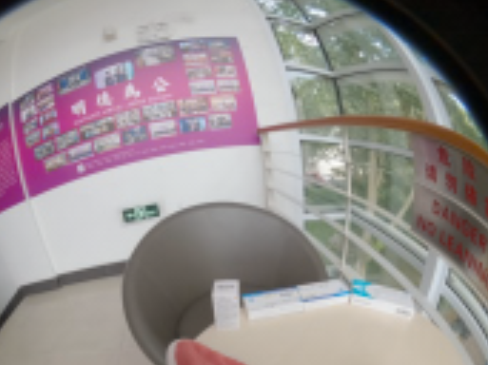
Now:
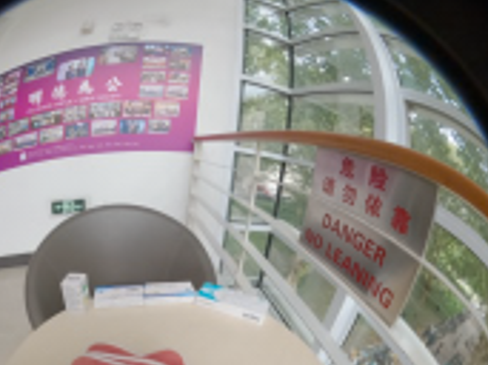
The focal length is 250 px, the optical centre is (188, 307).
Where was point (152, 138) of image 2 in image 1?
[216, 134]
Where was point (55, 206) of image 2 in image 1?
[126, 214]
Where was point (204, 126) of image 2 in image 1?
[264, 117]
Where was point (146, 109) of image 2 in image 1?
[203, 106]
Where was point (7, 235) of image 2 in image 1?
[77, 249]
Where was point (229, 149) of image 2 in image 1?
[294, 138]
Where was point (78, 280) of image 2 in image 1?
[233, 289]
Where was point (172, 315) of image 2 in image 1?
[336, 318]
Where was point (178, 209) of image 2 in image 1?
[256, 204]
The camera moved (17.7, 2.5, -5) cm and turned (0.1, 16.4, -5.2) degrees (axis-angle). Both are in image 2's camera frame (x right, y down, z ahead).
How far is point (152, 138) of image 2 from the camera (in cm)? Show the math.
In image 1: (216, 134)
Lens distortion: too large to triangulate
Depth by eye ≈ 175.9 cm
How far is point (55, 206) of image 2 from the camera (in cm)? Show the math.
In image 1: (126, 214)
Lens distortion: too large to triangulate
Depth by eye ≈ 194.3 cm
